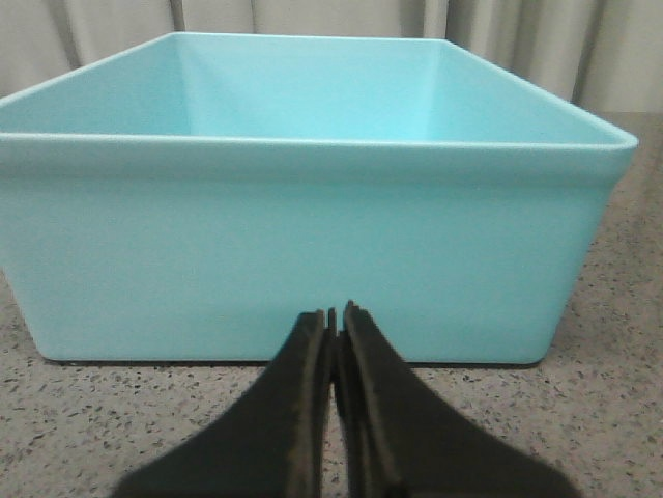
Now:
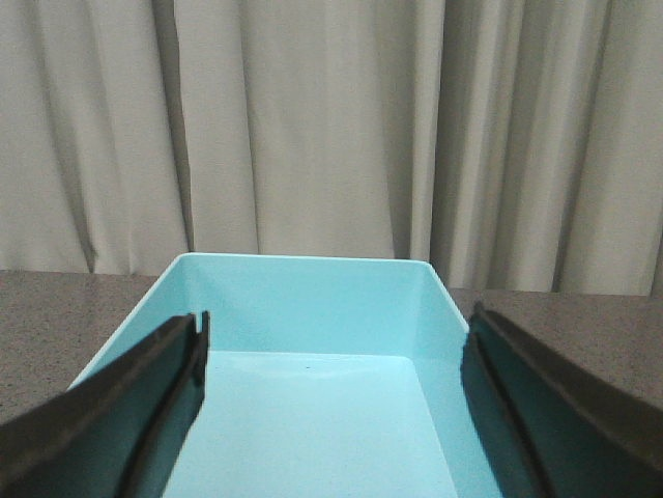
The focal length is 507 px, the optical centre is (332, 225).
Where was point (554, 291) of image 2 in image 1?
hidden
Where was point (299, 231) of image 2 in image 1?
hidden
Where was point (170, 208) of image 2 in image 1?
[158, 15]
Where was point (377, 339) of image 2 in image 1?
[388, 132]
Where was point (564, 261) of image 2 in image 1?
[586, 80]
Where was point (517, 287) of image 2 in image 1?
hidden
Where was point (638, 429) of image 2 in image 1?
on the gripper
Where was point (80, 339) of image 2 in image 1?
hidden
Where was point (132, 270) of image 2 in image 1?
hidden
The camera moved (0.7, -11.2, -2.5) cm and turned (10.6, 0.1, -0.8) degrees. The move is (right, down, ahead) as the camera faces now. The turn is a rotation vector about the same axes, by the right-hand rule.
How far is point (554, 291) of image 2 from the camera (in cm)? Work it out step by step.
Same point in image 1: hidden, so can't triangulate
Depth ≈ 73.9 cm
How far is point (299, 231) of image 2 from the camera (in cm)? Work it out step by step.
Same point in image 1: hidden, so can't triangulate
Depth ≈ 69.3 cm
